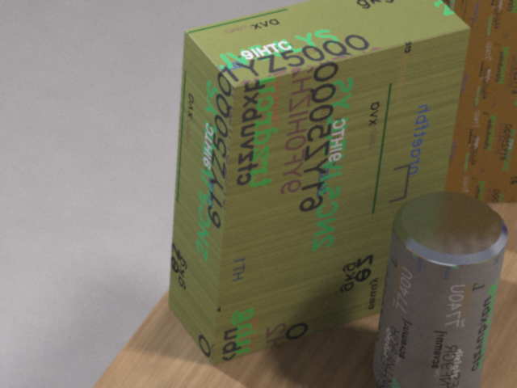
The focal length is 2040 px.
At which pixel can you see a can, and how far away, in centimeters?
[439,293], 115.9 centimeters

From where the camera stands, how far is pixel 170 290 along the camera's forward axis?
126.9 cm

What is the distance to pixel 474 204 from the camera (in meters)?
1.183

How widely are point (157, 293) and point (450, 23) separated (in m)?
1.258

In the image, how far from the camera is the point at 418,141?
3.969ft

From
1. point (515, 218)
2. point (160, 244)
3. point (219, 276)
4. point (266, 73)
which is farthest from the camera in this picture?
point (160, 244)

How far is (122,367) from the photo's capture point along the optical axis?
123.1 cm

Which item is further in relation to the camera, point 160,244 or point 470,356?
point 160,244

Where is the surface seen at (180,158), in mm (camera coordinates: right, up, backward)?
(-46, 21, -1202)

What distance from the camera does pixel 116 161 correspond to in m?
2.590

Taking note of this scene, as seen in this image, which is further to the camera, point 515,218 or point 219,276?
point 515,218

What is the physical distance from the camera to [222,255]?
3.885ft

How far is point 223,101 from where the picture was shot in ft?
3.701

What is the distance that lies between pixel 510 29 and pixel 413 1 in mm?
127

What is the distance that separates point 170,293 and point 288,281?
0.282 ft

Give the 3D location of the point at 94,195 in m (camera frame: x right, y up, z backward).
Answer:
(-0.203, -0.002, -2.532)

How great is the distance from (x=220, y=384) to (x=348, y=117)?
184 mm

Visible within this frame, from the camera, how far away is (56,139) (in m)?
2.617
